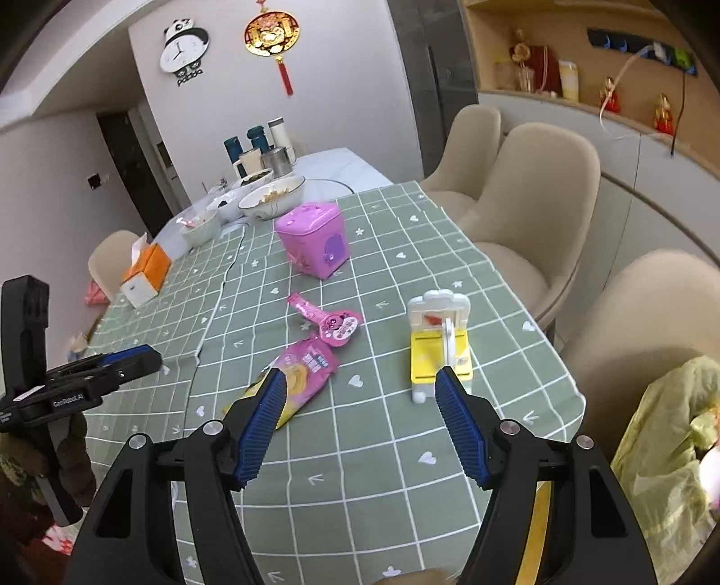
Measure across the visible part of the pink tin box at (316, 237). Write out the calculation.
True size ≈ 10.9 cm
Endpoints: (300, 205), (334, 271)
Size in pixels = √((334 - 300)² + (271 - 205)²) = 74 px
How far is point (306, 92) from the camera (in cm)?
146.8
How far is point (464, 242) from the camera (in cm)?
40.0
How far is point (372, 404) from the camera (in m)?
0.253
